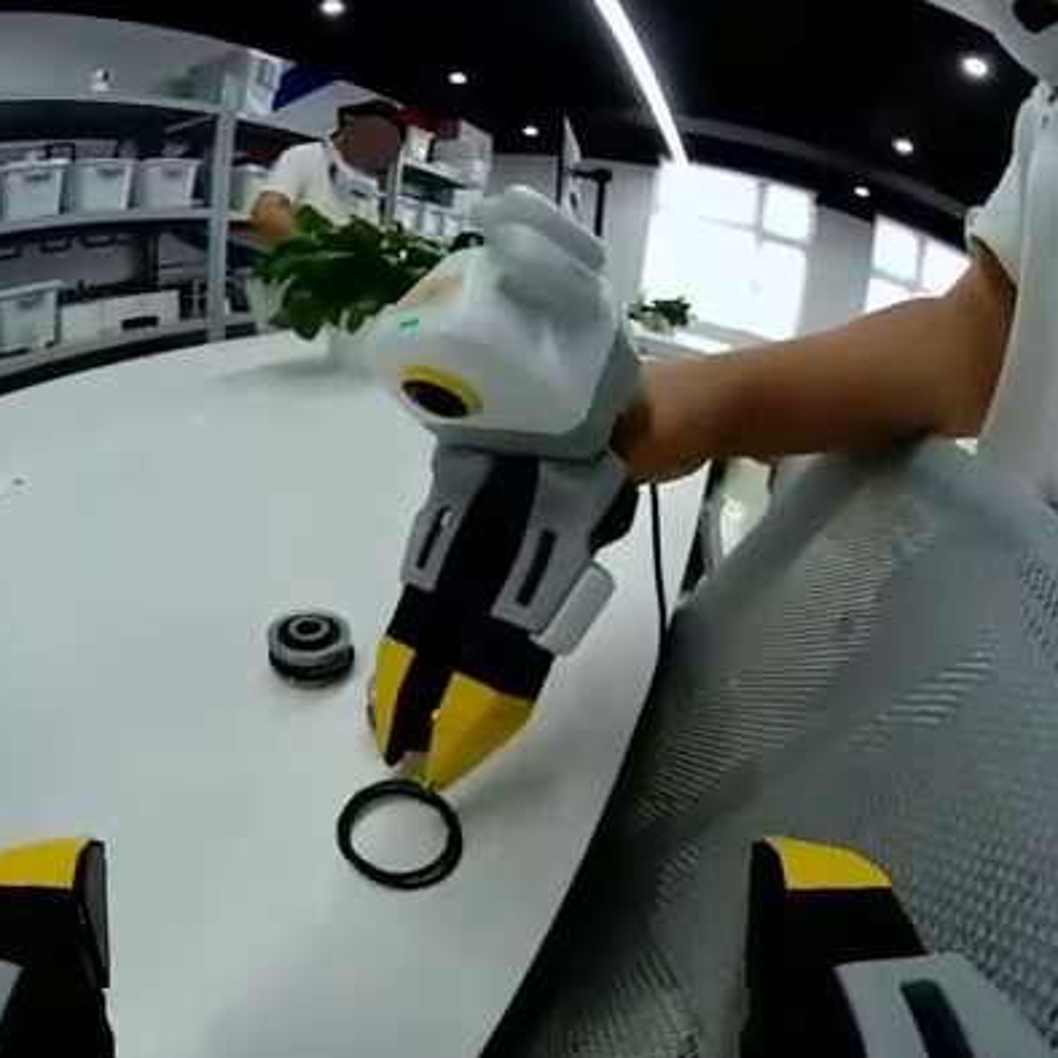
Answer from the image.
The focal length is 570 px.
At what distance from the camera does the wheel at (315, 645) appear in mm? Roughly 266 millimetres.
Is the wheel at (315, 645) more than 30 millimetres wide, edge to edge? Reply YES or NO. YES
